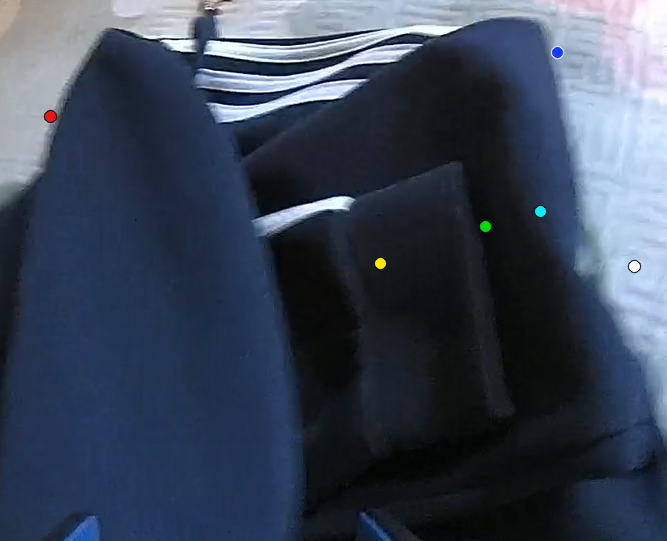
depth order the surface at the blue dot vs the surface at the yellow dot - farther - The surface at the blue dot.
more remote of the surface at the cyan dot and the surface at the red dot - The surface at the red dot.
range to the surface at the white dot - 23.2 centimetres.
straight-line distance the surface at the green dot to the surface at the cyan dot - 2.1 centimetres.
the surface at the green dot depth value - 21.2 centimetres.
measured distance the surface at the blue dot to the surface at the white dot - 12.0 centimetres.
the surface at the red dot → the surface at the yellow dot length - 32.3 centimetres.
